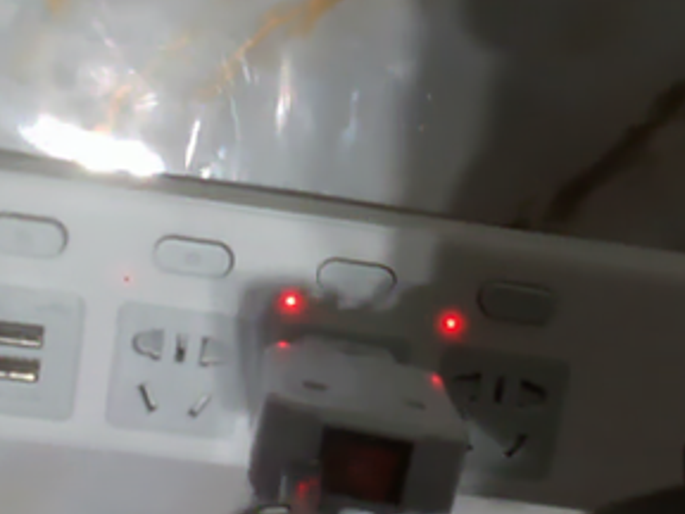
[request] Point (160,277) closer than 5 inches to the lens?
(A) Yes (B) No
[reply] (B)
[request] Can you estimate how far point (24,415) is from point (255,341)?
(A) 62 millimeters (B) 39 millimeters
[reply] (A)
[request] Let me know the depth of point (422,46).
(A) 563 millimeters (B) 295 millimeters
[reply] (B)
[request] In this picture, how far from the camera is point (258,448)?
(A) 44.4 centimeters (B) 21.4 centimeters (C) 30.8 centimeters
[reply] (B)
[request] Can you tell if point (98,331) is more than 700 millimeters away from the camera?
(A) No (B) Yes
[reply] (A)
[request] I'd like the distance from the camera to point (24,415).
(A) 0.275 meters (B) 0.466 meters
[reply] (A)
